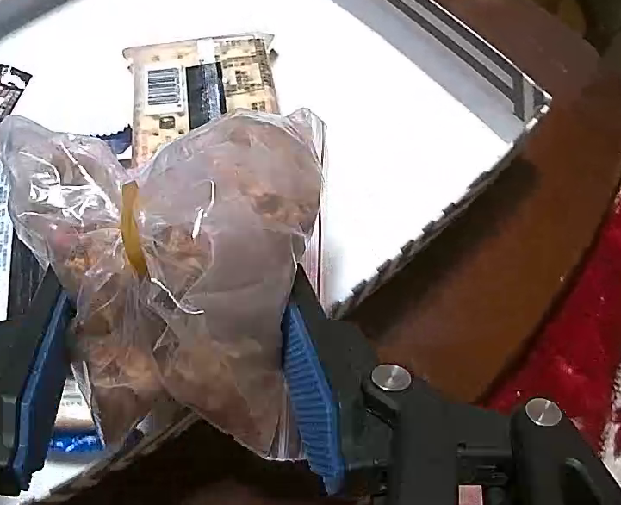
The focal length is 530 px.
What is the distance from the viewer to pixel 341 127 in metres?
0.218

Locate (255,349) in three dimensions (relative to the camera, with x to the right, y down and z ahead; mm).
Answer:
(-11, 20, 111)

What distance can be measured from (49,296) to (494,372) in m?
0.157

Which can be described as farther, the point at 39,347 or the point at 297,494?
the point at 297,494

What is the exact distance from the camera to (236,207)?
102 millimetres

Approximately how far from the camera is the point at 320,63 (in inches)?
9.11

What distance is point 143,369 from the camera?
10.8 cm

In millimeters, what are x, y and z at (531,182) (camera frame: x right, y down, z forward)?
(99, -26, 220)

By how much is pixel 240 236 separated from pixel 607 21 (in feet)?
1.441

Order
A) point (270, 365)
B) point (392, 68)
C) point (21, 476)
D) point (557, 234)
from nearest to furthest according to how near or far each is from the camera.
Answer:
point (21, 476)
point (270, 365)
point (557, 234)
point (392, 68)

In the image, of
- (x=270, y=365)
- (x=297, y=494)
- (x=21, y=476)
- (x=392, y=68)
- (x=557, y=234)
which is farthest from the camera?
(x=392, y=68)

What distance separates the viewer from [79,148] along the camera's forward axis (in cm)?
10.5

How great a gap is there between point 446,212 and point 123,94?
0.146 metres

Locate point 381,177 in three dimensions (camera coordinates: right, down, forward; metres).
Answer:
(0.029, -0.029, 0.211)

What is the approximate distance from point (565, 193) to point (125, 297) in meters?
0.196

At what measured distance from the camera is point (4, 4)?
0.702 ft

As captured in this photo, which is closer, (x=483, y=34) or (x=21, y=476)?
(x=21, y=476)

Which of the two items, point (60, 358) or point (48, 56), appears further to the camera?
point (48, 56)

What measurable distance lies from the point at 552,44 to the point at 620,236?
0.106 m

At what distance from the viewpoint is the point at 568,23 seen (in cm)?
41.1

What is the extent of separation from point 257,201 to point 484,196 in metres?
0.138

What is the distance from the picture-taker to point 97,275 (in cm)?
9.8

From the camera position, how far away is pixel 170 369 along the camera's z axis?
106mm
